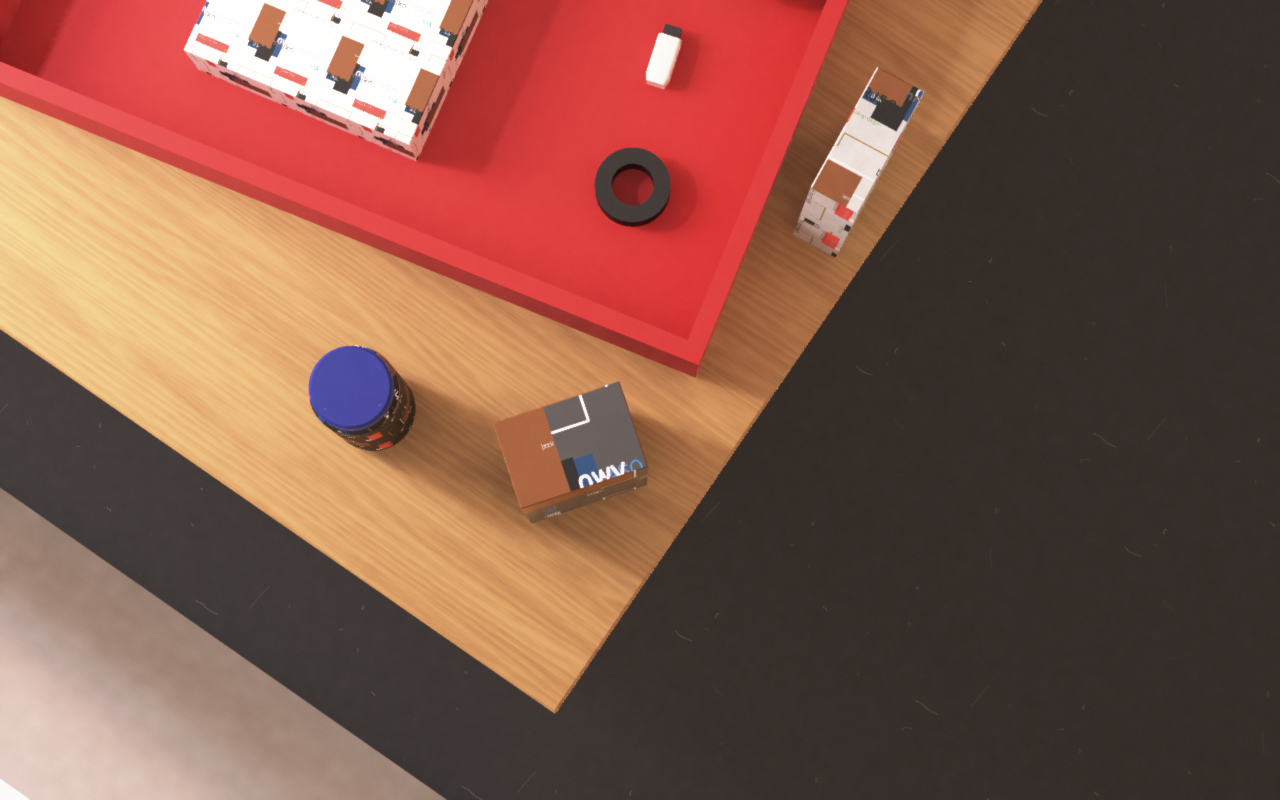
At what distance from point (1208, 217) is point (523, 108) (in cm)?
110.6

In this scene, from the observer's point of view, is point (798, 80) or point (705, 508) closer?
point (798, 80)

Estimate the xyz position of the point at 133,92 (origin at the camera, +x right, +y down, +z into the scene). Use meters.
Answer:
(-0.386, -0.234, 1.693)

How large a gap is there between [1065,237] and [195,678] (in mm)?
1098

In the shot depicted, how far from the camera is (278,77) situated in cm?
163.6

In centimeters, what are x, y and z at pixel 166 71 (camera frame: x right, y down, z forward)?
(-36.1, -25.0, 169.5)

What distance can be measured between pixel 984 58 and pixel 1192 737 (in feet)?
3.42

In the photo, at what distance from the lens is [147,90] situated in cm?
169.4

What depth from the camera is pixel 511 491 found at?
1.66m

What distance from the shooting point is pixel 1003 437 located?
2.49 metres

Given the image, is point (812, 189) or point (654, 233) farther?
point (654, 233)

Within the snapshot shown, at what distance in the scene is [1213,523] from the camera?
248.1cm

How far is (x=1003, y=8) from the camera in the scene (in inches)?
67.16

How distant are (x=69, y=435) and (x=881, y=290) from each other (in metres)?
0.93

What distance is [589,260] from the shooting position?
1.68 meters

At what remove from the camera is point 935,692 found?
2.46 metres
